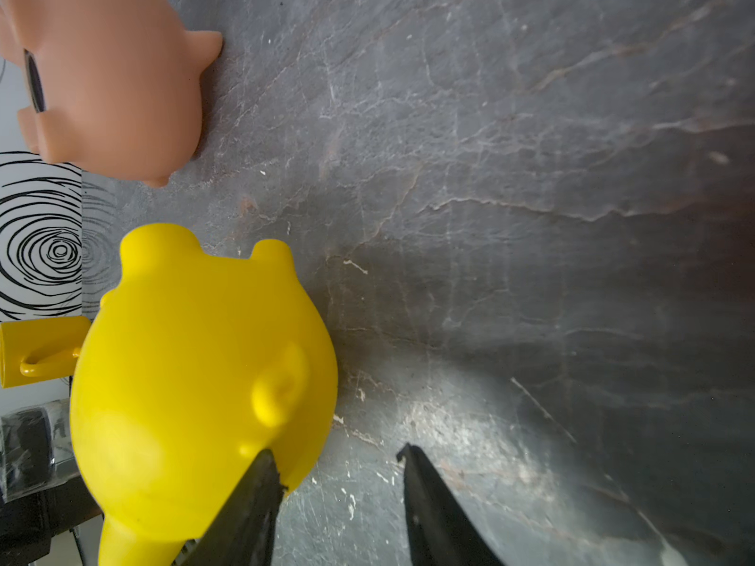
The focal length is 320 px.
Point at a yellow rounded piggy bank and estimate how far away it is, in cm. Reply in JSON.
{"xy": [207, 372], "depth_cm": 9.4}
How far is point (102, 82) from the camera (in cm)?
17.1
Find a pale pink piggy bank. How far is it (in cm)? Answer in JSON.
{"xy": [113, 62], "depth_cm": 17.1}
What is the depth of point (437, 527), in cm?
6.4
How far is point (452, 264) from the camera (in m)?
0.122
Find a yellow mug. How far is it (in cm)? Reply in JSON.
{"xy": [41, 345], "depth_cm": 41.5}
